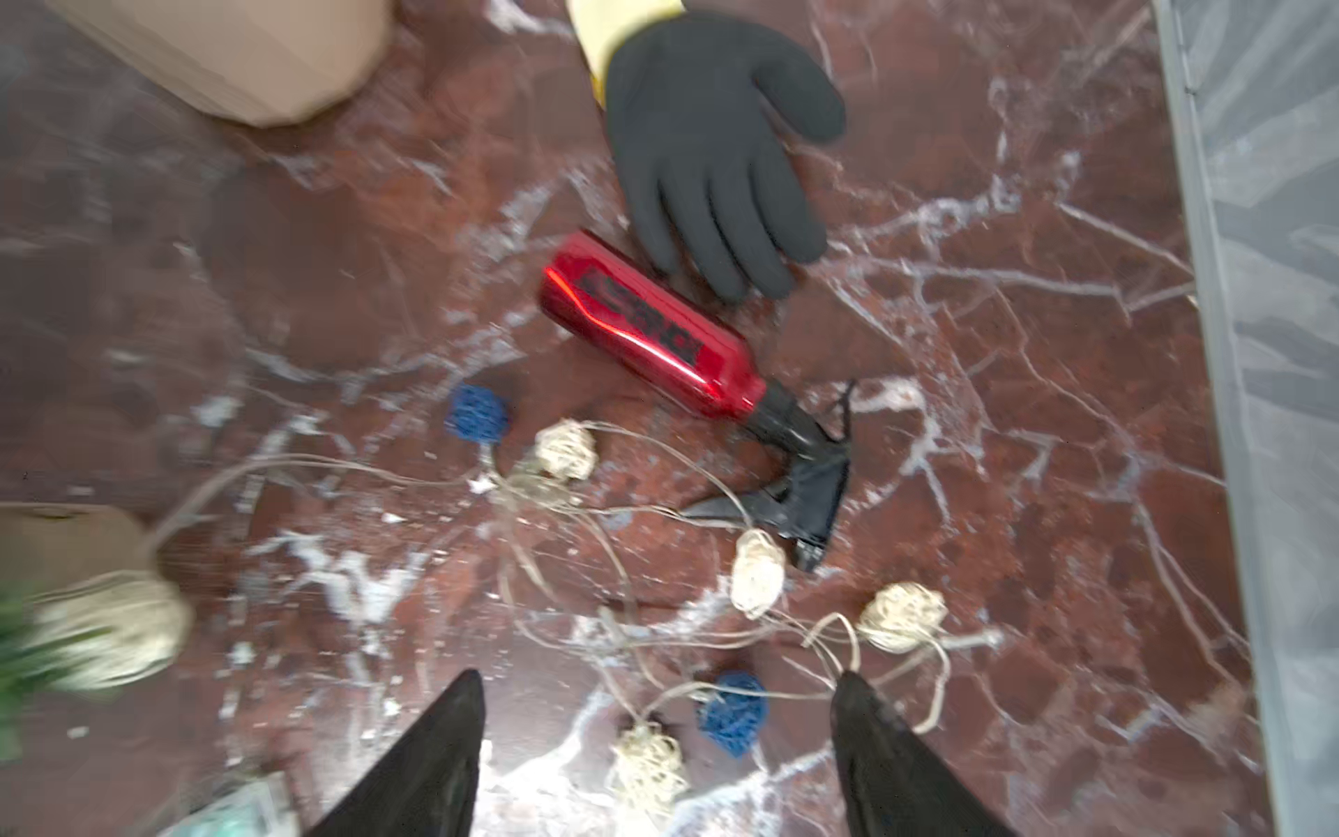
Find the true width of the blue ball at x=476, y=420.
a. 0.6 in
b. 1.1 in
b
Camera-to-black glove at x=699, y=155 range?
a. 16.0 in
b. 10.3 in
b
